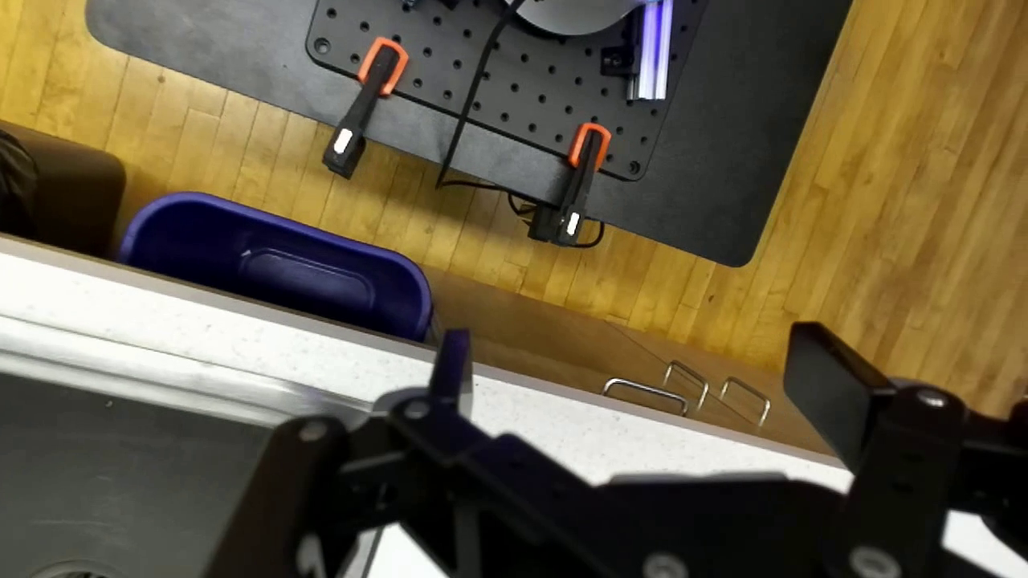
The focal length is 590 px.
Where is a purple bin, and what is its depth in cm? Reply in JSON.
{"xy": [184, 234], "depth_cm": 82.7}
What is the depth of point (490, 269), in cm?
128.2
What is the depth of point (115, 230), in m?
1.096
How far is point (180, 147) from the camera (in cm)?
110.4
